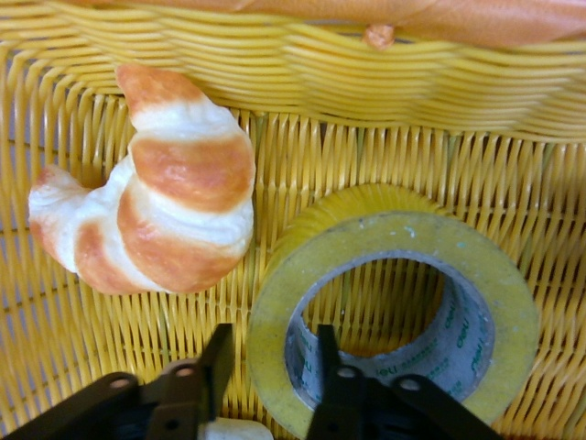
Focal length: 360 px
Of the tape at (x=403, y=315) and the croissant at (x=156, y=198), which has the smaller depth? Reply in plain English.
Going with the croissant.
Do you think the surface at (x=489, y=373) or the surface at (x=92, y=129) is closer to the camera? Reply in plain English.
The surface at (x=489, y=373) is closest.
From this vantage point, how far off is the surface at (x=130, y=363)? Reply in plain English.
20.6 centimeters, roughly.
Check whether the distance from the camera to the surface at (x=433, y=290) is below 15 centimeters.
no
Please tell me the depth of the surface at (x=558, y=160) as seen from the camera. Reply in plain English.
Around 15.9 centimeters.
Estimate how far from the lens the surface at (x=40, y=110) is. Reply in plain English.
It's 14.9 centimeters away.
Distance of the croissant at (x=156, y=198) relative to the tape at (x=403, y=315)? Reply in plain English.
Just about 13.7 centimeters.
